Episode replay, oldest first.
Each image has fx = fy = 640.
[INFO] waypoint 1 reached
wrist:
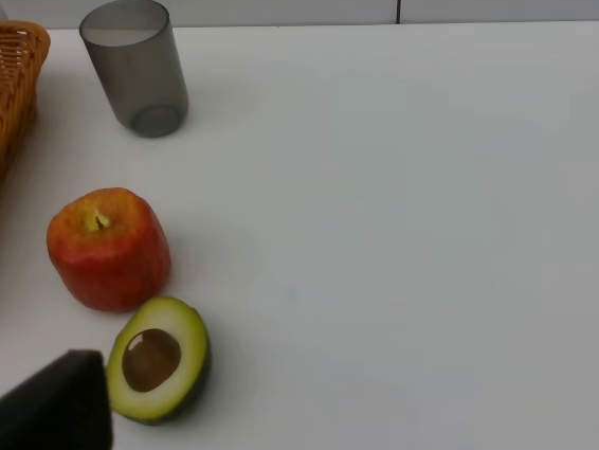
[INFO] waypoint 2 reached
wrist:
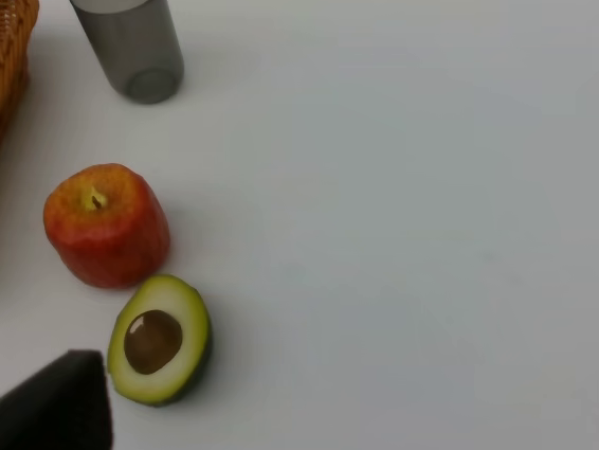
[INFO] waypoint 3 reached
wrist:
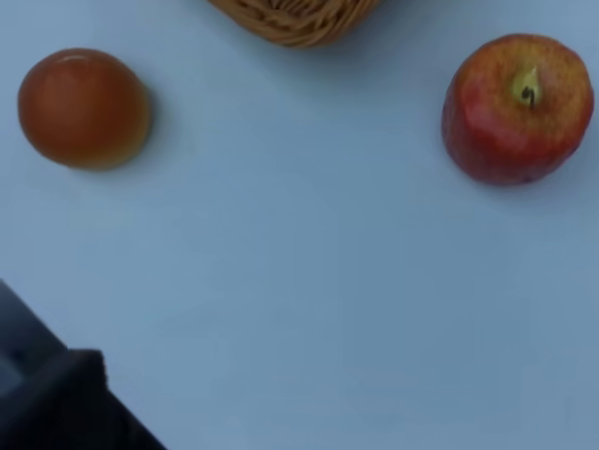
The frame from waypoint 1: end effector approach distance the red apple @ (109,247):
26.5 centimetres.
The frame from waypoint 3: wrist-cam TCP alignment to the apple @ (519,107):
8.4 centimetres right, then 0.5 centimetres up.
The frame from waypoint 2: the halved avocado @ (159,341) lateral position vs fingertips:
10.6 centimetres left.
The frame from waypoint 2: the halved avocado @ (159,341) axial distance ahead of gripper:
21.4 centimetres.
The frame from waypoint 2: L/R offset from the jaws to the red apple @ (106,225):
14.5 centimetres left.
